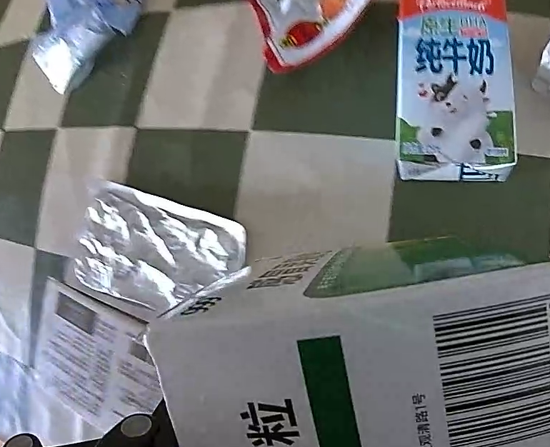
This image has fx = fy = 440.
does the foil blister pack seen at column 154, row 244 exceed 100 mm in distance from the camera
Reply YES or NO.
YES.

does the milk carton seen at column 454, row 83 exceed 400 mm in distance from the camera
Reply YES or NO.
NO.

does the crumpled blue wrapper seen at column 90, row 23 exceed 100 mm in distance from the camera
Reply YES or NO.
YES.

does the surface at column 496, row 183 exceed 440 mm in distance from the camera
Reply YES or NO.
NO.

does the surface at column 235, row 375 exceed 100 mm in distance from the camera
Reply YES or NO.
NO.

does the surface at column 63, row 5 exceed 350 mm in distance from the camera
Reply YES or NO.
NO.

